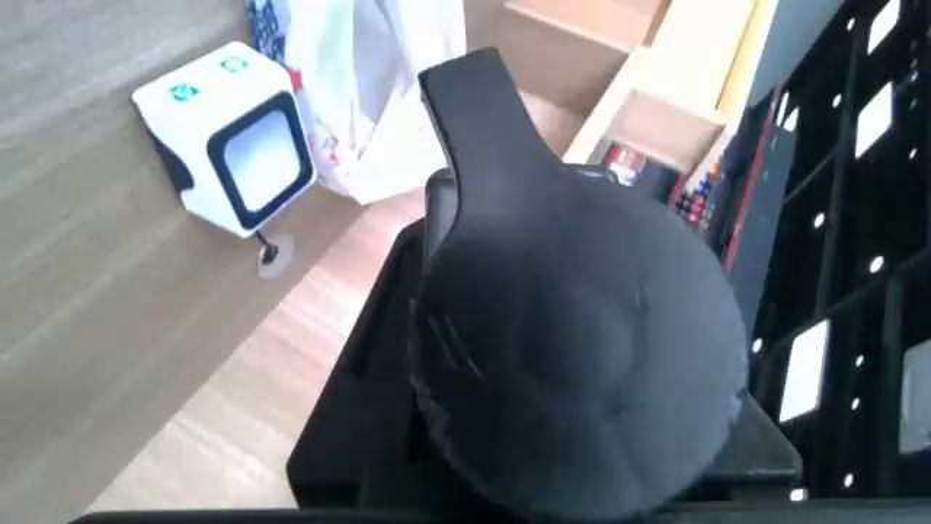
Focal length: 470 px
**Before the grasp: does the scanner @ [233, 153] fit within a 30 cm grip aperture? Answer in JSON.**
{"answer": true}

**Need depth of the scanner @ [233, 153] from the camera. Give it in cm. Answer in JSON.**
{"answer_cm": 34.0}

